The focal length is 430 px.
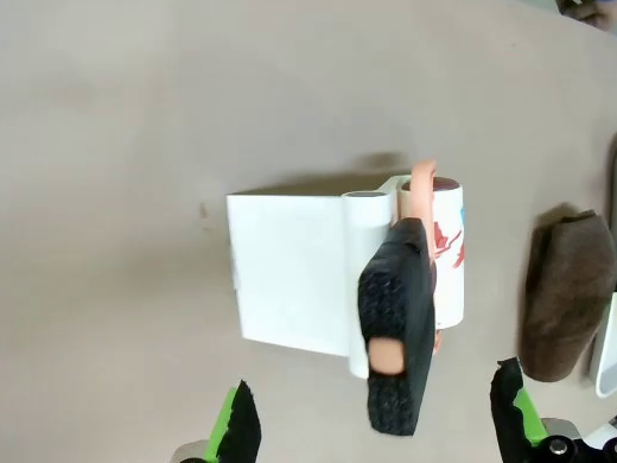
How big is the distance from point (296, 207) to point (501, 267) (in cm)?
23.2

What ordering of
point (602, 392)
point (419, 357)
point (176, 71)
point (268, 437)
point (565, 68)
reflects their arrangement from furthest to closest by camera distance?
point (602, 392), point (565, 68), point (268, 437), point (176, 71), point (419, 357)

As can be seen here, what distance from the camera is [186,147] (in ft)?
0.872

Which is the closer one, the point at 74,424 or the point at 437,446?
the point at 74,424

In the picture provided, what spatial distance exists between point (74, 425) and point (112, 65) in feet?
0.840

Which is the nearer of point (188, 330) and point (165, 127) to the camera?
point (165, 127)

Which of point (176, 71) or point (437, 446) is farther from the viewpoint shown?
point (437, 446)

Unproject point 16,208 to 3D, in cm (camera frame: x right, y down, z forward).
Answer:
(-18.9, -1.6, 23.3)

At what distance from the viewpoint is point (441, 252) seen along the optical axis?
0.279 meters

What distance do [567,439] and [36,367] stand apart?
0.313 metres

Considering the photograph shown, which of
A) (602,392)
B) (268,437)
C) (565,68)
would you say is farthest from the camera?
(602,392)

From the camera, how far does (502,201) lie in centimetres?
36.5

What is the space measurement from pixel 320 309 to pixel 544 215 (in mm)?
269

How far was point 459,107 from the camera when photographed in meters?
0.330

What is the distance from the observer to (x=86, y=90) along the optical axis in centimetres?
23.6

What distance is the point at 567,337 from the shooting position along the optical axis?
381 millimetres

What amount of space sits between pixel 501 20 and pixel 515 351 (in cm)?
33.6

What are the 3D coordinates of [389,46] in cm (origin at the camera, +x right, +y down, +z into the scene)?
(5.9, -13.9, 29.9)

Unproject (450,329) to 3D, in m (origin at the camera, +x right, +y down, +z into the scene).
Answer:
(0.129, 0.089, 0.371)

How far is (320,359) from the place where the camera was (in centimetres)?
33.0

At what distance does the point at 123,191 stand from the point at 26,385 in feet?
0.529

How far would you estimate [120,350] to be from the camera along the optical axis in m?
0.274

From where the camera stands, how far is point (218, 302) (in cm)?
29.2
